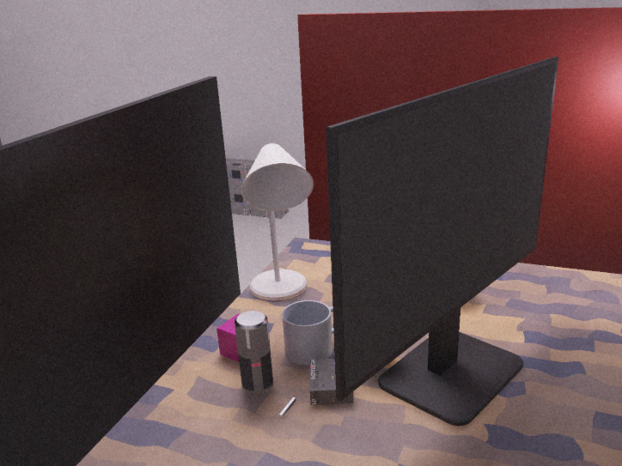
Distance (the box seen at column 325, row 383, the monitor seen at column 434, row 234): 0.31 meters
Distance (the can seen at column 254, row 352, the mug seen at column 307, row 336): 0.12 meters
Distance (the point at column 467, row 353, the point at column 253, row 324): 0.39 meters
